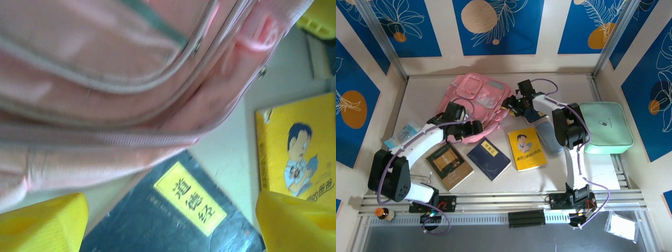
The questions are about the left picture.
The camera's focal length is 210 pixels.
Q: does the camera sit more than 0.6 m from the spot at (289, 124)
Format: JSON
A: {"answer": false}
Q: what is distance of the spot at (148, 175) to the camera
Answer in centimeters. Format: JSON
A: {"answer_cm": 17.9}
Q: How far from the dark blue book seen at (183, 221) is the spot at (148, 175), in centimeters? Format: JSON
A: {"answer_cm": 6.4}
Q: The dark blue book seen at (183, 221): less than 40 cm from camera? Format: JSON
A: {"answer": true}
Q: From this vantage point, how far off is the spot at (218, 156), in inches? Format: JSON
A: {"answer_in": 8.9}
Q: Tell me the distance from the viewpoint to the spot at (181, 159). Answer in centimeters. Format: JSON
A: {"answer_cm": 18.8}
